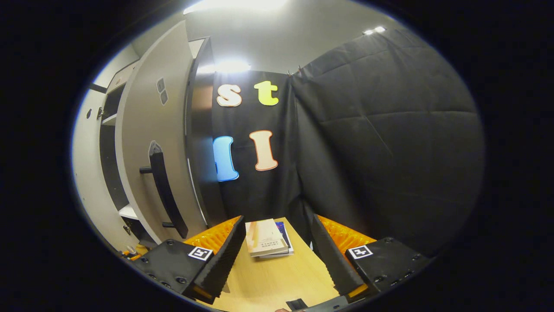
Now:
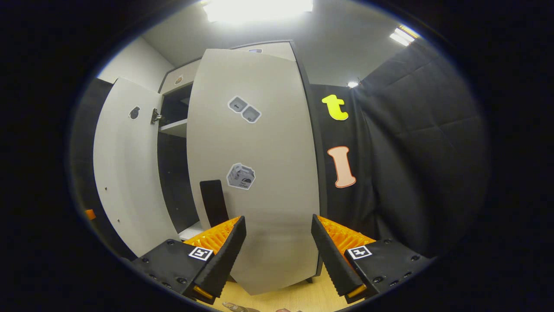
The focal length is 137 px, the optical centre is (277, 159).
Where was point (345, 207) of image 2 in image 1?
[268, 191]
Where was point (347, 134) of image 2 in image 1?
[274, 119]
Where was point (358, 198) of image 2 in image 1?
[283, 182]
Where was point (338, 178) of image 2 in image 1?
[258, 161]
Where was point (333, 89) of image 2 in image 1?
[270, 76]
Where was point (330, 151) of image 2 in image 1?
[251, 135]
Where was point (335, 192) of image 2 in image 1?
[254, 175]
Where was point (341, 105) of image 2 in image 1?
[273, 91]
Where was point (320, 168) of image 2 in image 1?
[187, 151]
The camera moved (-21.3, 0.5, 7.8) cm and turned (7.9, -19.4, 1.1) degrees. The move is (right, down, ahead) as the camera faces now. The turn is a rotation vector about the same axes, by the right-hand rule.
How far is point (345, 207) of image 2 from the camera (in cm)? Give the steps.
Same point in image 1: (268, 191)
Lens distortion: too large to triangulate
Depth by eye ≈ 80.9 cm
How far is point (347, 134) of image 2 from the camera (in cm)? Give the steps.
Same point in image 1: (274, 119)
Lens distortion: too large to triangulate
Depth by eye ≈ 90.6 cm
